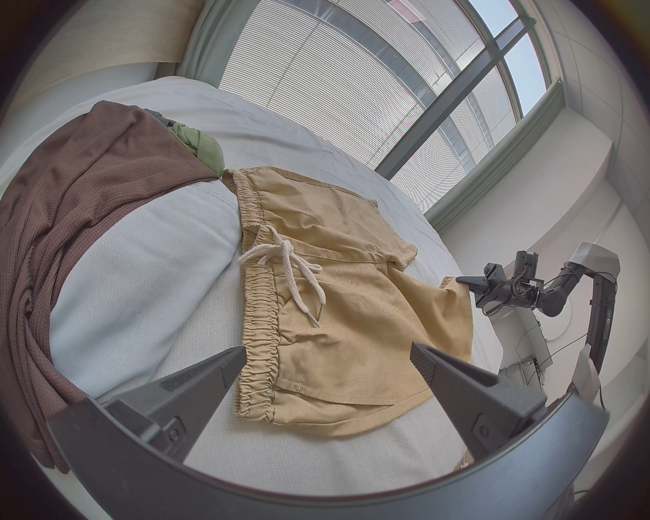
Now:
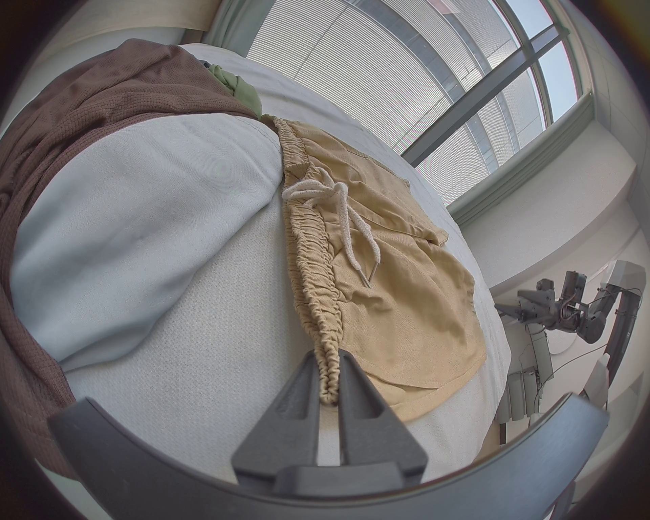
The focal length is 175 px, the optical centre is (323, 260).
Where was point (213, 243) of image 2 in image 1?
[188, 307]
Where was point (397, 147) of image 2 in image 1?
[375, 158]
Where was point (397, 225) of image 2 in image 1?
[355, 256]
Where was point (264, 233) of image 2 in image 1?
[228, 289]
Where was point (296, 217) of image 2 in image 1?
[249, 279]
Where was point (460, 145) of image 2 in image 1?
[436, 149]
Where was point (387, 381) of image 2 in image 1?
[334, 402]
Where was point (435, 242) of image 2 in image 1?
[397, 264]
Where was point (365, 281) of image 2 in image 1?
[313, 321]
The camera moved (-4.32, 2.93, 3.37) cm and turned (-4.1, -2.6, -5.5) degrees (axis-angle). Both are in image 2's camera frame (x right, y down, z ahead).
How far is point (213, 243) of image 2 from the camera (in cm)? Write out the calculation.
In image 1: (188, 307)
Lens distortion: too large to triangulate
Depth by eye ≈ 9.3 cm
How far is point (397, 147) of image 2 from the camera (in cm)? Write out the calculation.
In image 1: (375, 158)
Lens distortion: too large to triangulate
Depth by eye ≈ 116.5 cm
